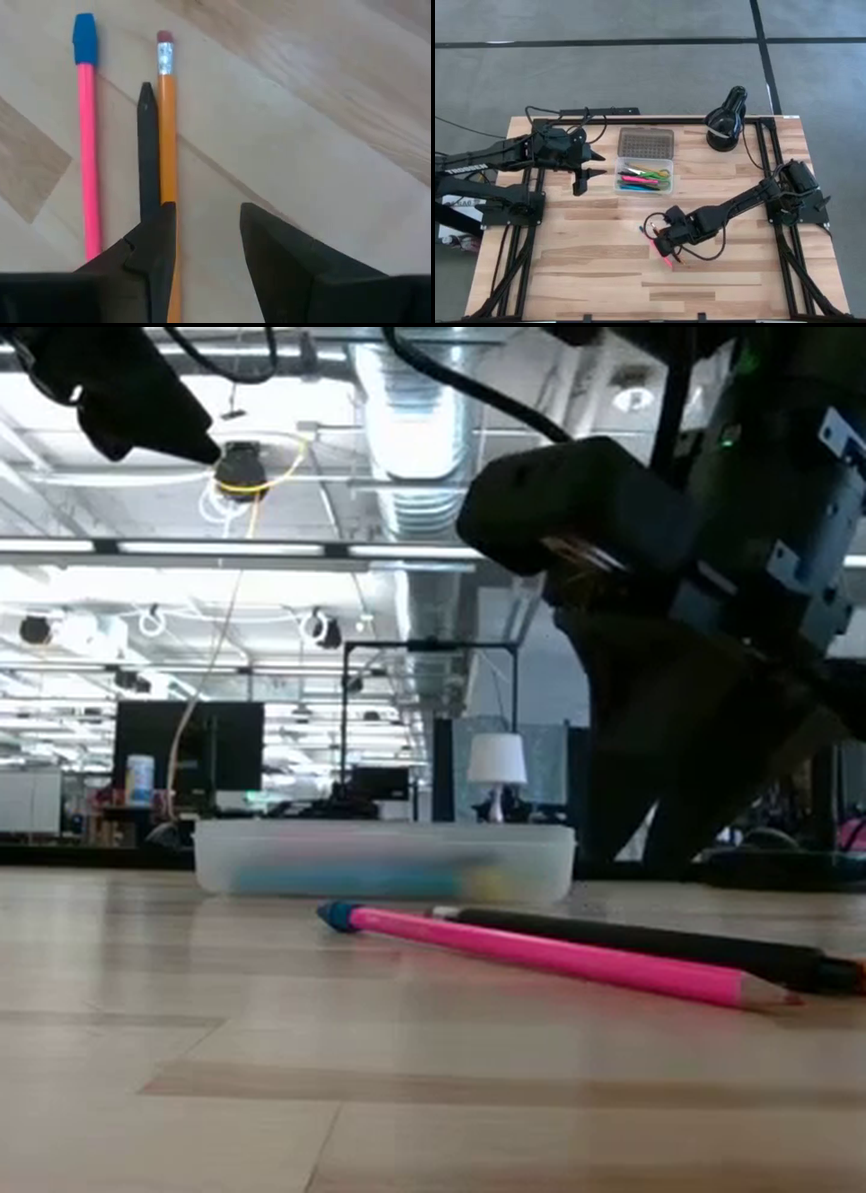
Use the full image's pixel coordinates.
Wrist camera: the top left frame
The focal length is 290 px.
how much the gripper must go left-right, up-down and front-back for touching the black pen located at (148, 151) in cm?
left: 2.6, then up: 1.2, then forward: 3.6

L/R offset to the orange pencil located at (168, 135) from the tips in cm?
left: 1.6

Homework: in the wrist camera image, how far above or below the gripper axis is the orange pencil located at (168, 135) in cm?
up: 2.0

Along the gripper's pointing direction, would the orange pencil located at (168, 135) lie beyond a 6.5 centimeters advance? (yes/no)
no

